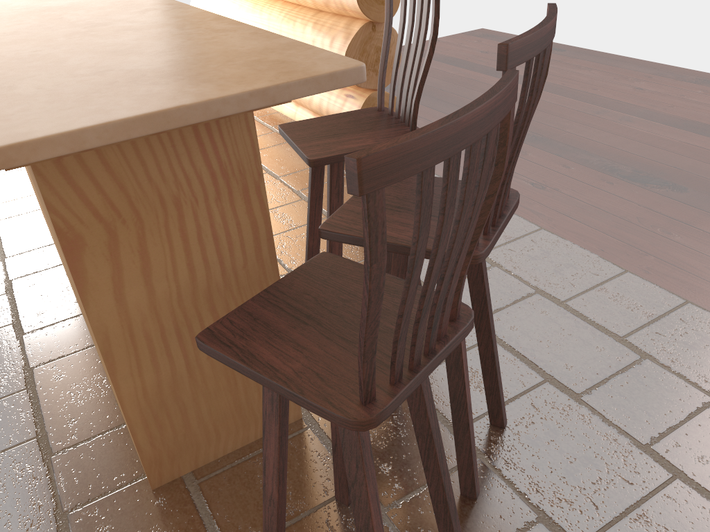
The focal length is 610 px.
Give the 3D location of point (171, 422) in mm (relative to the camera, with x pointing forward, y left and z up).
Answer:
(1871, 558, -476)

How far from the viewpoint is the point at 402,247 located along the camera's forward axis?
4.75 feet

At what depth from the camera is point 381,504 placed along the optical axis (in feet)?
6.04

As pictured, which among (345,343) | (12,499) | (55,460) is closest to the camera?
(345,343)

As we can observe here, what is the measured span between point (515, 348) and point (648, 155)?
2168mm

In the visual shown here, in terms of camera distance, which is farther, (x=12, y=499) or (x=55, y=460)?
(x=55, y=460)

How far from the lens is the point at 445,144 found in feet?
2.57

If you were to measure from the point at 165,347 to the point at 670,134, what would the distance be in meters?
3.75

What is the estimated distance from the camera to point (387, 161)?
0.72 m

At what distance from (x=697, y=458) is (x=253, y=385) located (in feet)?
4.60

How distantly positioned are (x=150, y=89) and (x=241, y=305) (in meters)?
0.48

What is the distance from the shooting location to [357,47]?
3668mm

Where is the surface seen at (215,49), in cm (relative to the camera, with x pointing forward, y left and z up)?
(152, 35, 54)

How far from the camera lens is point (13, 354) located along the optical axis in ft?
8.50

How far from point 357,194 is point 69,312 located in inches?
98.5

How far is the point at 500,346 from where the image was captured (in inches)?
95.2

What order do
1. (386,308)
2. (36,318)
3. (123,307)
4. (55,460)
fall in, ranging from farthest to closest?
1. (36,318)
2. (55,460)
3. (123,307)
4. (386,308)

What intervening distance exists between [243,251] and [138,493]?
0.86m

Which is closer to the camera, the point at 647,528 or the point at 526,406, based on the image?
the point at 647,528

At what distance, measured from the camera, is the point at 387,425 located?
211 cm

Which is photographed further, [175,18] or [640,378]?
[640,378]

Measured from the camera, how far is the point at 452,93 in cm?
524

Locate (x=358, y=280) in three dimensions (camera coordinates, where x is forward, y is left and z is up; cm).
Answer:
(133, -1, -3)
